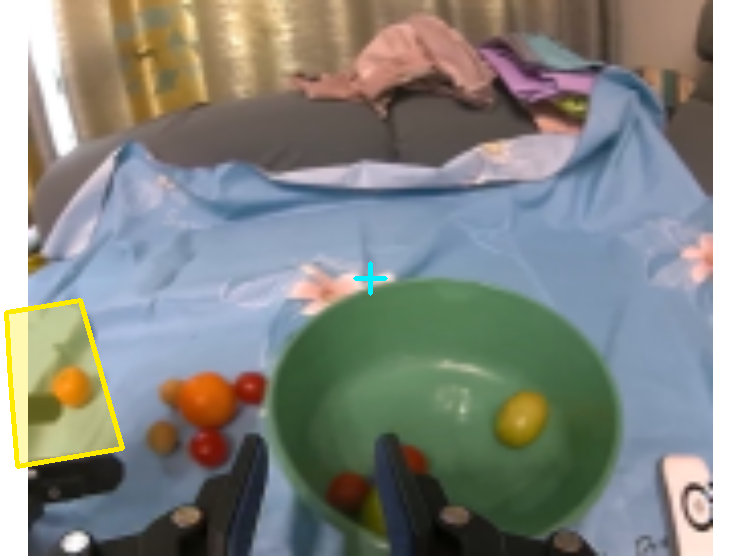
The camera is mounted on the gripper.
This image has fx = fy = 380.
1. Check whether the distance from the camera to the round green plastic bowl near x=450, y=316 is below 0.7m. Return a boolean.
true
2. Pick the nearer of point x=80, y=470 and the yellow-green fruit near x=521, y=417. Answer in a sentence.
That's point x=80, y=470.
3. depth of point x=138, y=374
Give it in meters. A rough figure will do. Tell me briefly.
Looks like 0.32m.
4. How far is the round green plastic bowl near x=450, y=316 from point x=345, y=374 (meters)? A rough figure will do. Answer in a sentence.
It comes to 0.09m.
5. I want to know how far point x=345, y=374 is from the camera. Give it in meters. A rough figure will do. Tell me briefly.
0.27m.
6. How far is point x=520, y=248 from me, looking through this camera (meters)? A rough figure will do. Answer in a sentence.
I'd estimate 0.49m.
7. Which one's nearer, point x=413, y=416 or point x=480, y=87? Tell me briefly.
Point x=413, y=416, it seems.
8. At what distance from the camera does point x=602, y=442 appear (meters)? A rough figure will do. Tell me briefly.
0.17m from the camera.
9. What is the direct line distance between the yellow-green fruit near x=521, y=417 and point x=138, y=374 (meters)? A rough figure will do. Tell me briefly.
~0.34m
